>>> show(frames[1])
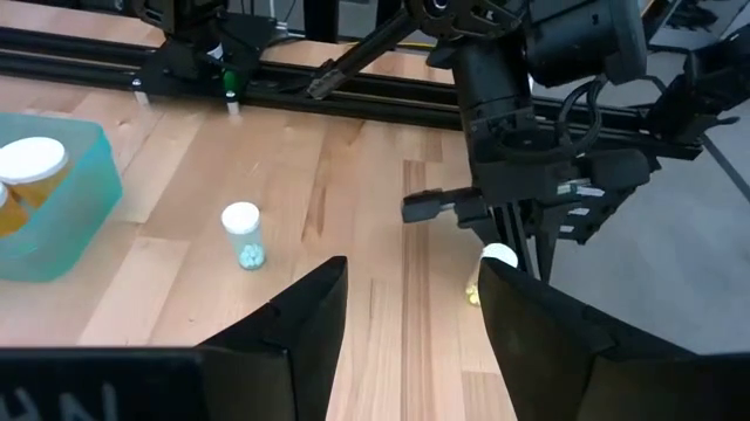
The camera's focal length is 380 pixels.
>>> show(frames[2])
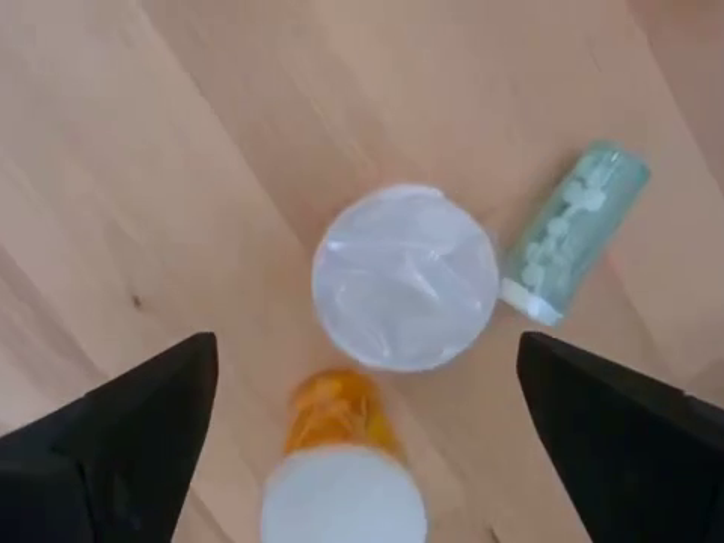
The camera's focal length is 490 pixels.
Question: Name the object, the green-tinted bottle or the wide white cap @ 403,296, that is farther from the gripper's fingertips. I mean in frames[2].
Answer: the green-tinted bottle

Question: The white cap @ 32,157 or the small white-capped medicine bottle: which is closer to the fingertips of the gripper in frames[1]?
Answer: the small white-capped medicine bottle

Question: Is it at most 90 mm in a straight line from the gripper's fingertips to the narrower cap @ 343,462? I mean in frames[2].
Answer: yep

